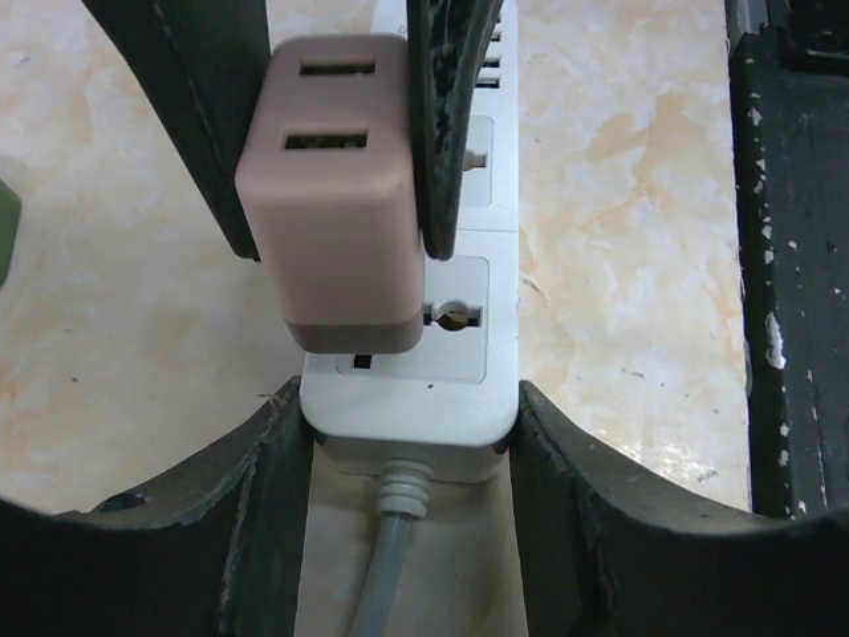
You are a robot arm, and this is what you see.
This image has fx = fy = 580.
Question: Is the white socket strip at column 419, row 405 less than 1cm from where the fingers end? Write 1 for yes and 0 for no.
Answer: 0

